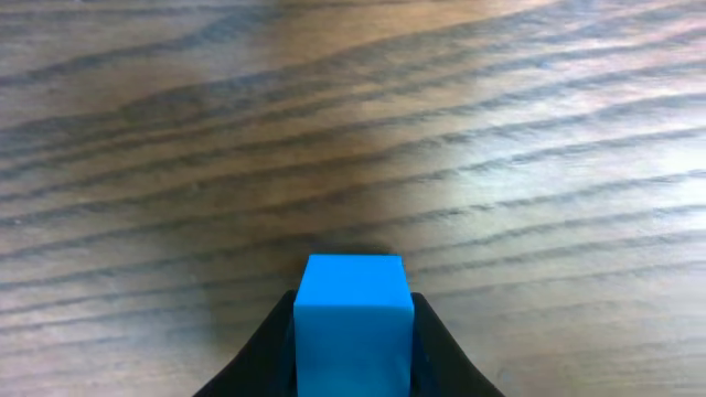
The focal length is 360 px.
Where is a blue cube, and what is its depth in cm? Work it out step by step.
Position in the image: (354, 308)
Endpoints: (295, 325), (413, 325)
Span in pixels = 413 - 295 = 118 px
Actual span ≈ 2.6 cm
Distance from the camera = focal length * actual span / span in pixels = 360 * 2.6 / 118 = 7.9 cm
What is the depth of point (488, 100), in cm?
9.2
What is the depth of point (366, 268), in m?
0.10
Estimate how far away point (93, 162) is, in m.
0.10
